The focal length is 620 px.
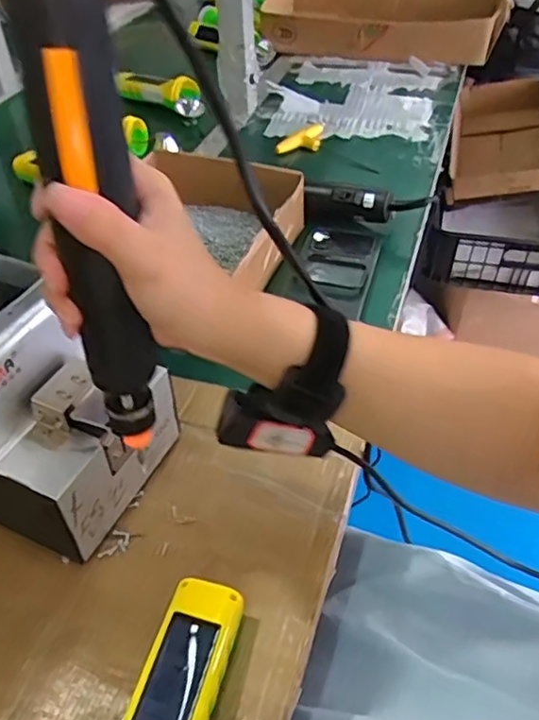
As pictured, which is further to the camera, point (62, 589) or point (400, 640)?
point (400, 640)

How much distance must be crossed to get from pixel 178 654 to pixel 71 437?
0.481ft

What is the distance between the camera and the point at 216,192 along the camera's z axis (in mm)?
717

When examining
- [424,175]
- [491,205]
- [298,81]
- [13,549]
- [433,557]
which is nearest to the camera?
[13,549]

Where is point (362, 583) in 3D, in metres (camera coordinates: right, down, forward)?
(0.083, 0.200, 0.551)

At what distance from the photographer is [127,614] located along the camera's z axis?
391mm

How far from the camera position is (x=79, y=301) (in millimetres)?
299

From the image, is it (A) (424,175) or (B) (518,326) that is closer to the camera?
(A) (424,175)

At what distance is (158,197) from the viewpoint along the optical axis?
0.297m

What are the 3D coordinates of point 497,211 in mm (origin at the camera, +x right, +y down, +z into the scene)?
(559, -364, 1512)

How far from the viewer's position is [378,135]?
879 millimetres

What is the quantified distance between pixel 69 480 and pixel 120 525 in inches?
3.04

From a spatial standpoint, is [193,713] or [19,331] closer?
[193,713]

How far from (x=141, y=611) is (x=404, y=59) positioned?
103.6 centimetres

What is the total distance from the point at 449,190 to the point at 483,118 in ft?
0.807

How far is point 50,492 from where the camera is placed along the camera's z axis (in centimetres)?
36.7

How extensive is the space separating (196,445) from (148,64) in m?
1.245

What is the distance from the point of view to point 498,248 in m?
1.260

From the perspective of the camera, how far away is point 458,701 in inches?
15.88

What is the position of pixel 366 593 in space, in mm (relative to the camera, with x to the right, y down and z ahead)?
(85, 204, 537)

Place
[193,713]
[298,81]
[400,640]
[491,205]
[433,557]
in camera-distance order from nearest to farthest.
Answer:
[193,713], [400,640], [433,557], [298,81], [491,205]

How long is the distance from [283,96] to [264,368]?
2.505ft

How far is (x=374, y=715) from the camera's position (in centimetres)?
41.6
